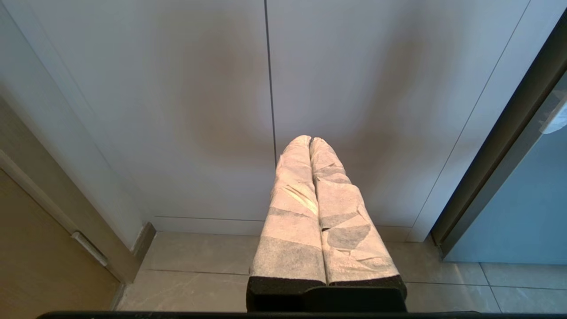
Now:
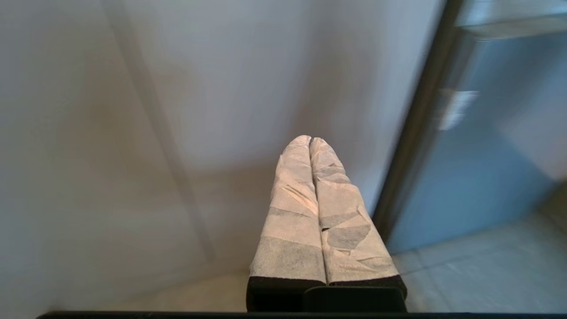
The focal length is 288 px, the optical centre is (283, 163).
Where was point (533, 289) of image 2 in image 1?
out of view
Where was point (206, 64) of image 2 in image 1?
[254, 48]
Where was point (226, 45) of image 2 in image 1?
[274, 30]
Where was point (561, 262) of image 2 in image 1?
out of view
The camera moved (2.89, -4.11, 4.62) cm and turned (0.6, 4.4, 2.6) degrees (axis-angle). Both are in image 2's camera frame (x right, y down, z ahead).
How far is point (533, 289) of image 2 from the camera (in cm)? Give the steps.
In image 1: out of view, so can't triangulate
Depth by eye ~ 94.1 cm
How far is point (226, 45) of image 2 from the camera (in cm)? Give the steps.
In image 1: (274, 30)
Lens distortion: small
Corrected for the turn = (274, 30) rotated by (-0.6, -4.4, -2.6) degrees = (246, 34)
Shift in x = 246 - 226 = 20 px
Pixels from centre = 246 - 283 = -37 px
Depth = (focal length * move right - pixels from centre * move ahead) / shift = (288 * 2.89 - (-37) * 4.62) / 20 = (832.32 - (-170.94)) / 20 = 1003.26 / 20 = 50.2 cm
